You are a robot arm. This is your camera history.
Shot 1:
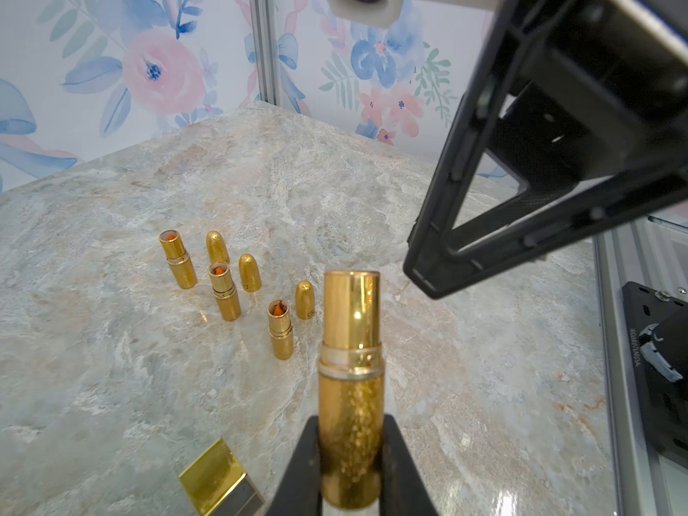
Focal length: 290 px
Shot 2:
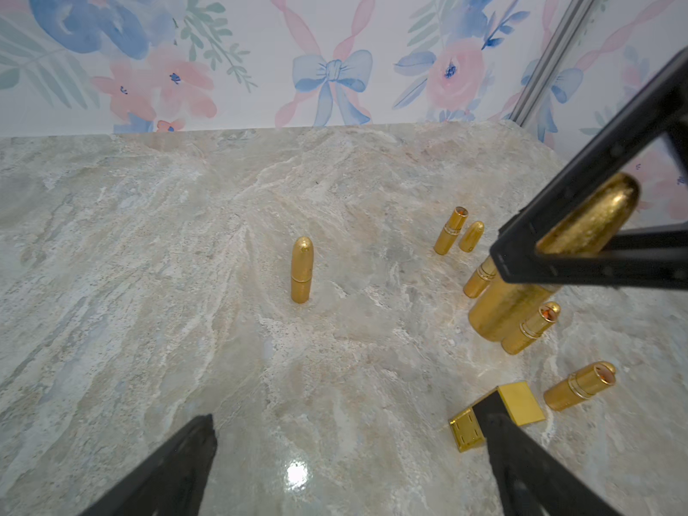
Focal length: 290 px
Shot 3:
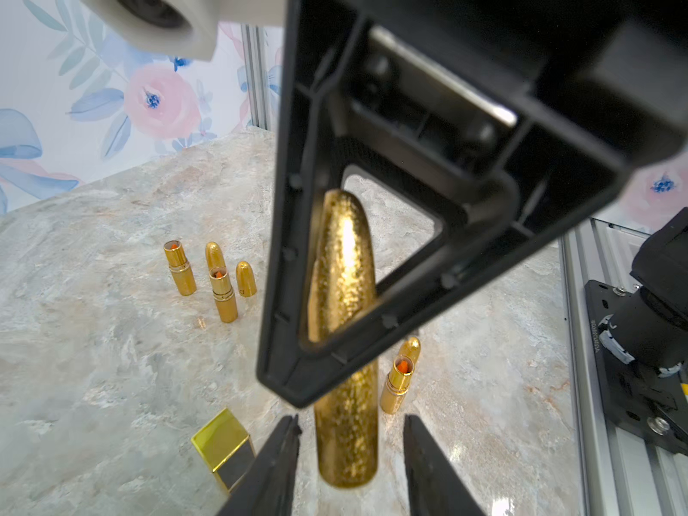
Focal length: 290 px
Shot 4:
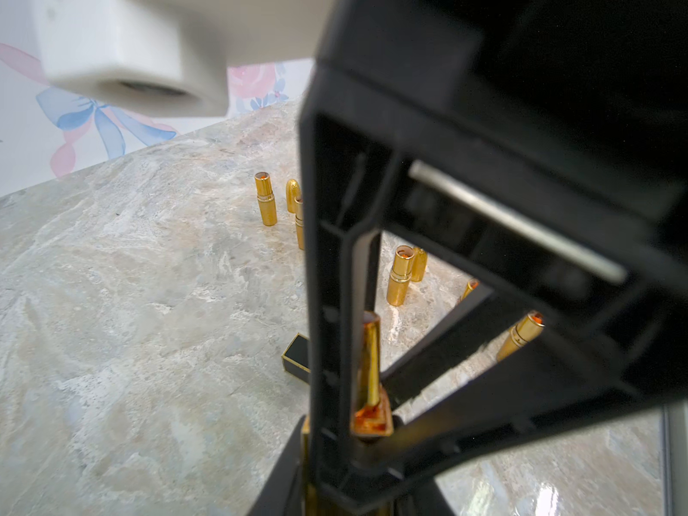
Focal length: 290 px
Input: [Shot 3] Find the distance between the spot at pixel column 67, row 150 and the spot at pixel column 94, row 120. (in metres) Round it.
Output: 0.06 m.
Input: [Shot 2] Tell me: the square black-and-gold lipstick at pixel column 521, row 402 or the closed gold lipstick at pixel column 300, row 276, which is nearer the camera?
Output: The square black-and-gold lipstick.
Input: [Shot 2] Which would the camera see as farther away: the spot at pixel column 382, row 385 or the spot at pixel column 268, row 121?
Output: The spot at pixel column 268, row 121.
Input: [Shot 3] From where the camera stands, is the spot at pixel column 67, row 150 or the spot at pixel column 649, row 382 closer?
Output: The spot at pixel column 649, row 382.
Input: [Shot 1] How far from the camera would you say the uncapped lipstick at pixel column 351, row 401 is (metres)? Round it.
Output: 0.07 m.
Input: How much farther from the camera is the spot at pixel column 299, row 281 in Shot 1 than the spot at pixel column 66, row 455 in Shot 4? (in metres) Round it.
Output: 0.13 m.
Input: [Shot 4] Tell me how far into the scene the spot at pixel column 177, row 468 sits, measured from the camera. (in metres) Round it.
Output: 0.19 m.
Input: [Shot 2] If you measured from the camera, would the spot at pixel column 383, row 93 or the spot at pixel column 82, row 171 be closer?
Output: The spot at pixel column 82, row 171.
